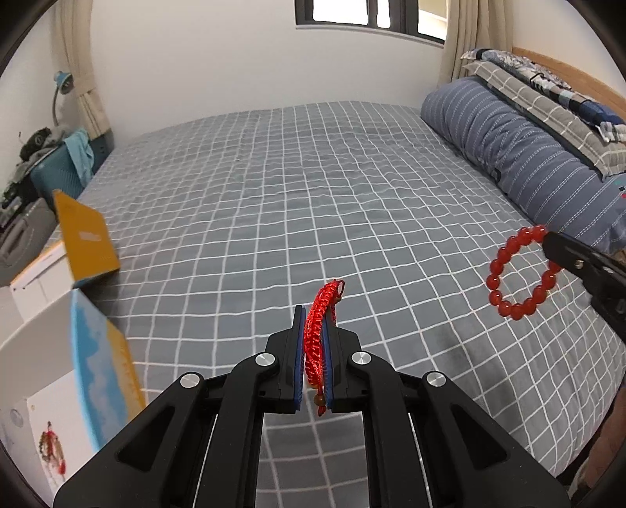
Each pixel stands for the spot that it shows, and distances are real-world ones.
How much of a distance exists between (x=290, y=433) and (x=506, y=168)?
29.69 inches

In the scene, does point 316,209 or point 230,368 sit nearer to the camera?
point 230,368

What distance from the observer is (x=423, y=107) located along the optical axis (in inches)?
30.81

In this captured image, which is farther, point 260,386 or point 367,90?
point 367,90

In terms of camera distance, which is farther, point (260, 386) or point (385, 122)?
point (385, 122)

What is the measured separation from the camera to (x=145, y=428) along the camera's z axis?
1.49 inches

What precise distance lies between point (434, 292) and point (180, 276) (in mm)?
382

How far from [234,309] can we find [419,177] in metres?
0.535

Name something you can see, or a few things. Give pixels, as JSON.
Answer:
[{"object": "red braided cord bracelet", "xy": [319, 324]}, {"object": "orange lid", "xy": [84, 238]}]

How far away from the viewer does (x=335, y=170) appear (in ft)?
1.890

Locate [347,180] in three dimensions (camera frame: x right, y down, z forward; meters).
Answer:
(0.085, -0.180, 0.543)

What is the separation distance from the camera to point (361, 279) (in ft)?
1.082

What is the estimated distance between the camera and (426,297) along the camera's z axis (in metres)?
0.298

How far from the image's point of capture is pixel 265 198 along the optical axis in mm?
494

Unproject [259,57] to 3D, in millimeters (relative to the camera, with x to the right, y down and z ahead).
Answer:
(-211, -822, 723)

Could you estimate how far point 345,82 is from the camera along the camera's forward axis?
83.8cm

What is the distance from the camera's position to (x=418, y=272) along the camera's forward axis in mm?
333

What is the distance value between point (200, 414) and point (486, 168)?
2.806ft
